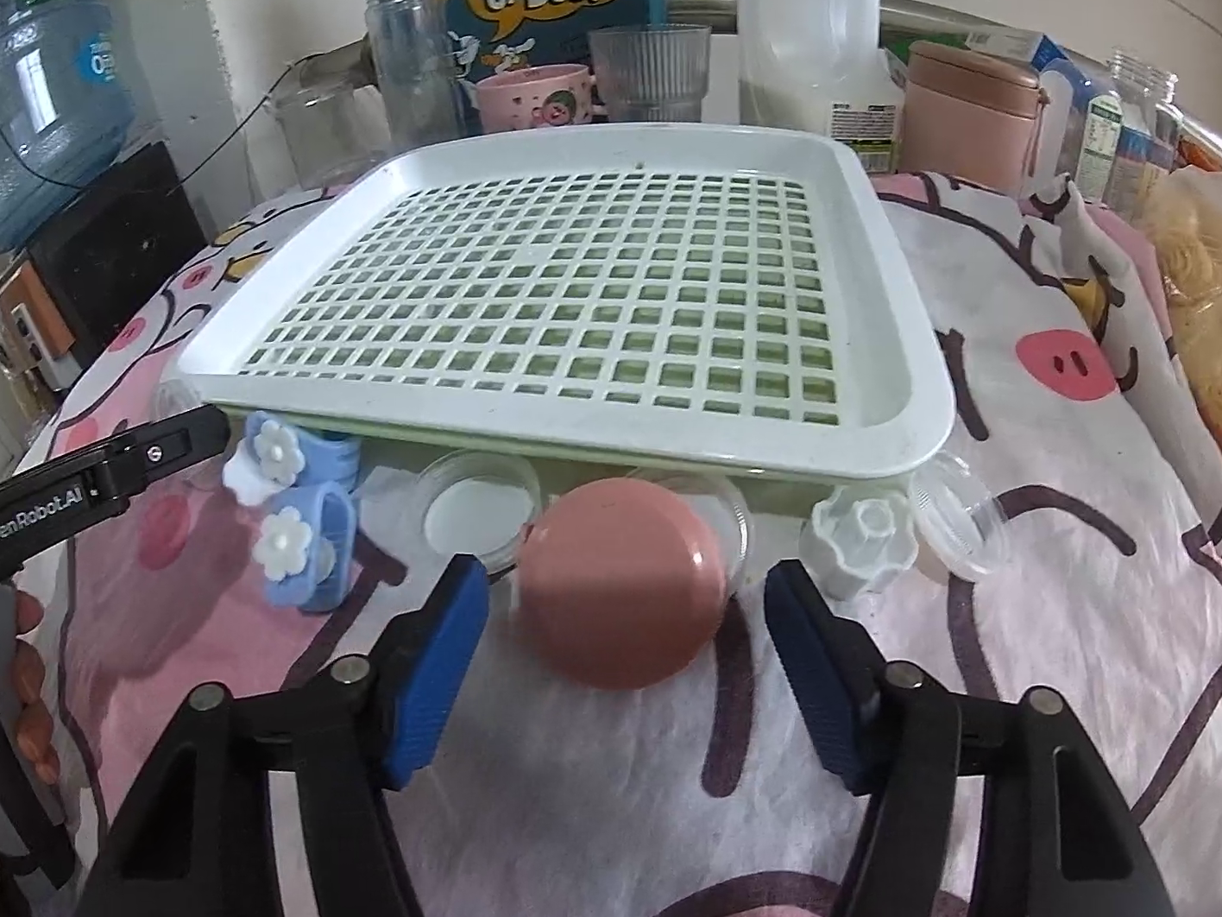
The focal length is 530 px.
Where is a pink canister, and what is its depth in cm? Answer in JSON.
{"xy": [970, 107], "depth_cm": 22.8}
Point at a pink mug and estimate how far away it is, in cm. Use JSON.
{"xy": [538, 98], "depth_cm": 31.7}
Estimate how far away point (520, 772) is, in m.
0.101
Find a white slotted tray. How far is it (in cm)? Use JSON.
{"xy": [922, 401], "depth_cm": 12.6}
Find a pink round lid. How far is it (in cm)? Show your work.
Pixel: (625, 595)
Opposite edges: (518, 584), (725, 584)
Span in the image = 725 - 518 = 207 px
Actual span: about 4.6 cm
Depth = focal length * actual span / span in the image = 530 * 4.6 / 207 = 11.8 cm
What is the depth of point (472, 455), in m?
0.161
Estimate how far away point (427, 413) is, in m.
0.136
